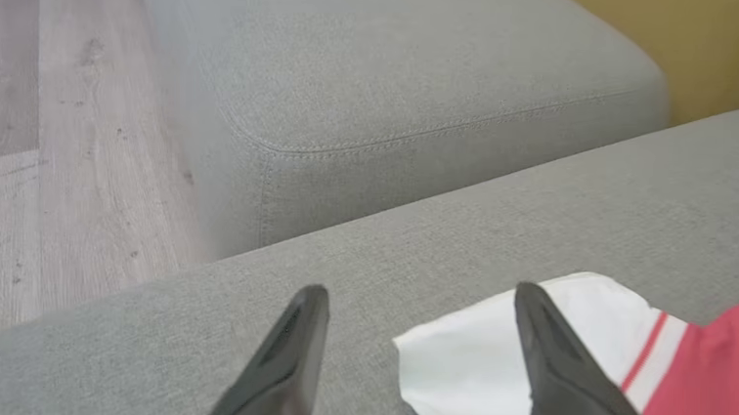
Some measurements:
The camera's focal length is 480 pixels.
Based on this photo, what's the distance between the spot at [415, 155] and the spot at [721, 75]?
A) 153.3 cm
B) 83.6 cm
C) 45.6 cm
C)
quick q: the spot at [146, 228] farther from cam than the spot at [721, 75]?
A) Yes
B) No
A)
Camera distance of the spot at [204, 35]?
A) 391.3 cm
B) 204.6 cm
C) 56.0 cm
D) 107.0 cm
C)
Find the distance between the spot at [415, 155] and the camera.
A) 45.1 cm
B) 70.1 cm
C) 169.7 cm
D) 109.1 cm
A)
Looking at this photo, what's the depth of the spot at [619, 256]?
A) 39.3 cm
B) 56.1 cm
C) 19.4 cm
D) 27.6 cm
D)
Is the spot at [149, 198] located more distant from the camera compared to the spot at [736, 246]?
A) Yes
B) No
A)
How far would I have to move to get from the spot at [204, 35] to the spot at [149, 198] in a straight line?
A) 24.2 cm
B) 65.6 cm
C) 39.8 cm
C)
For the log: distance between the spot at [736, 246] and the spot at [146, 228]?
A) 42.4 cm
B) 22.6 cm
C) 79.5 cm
C)
